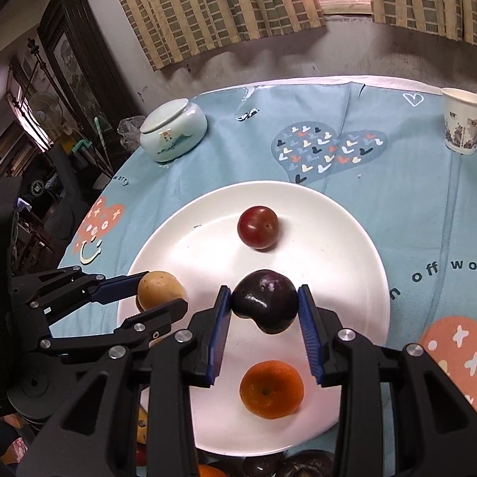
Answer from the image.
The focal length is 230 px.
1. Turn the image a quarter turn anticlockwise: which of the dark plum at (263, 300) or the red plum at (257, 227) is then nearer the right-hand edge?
the dark plum
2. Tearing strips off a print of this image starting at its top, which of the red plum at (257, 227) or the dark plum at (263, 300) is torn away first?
the red plum
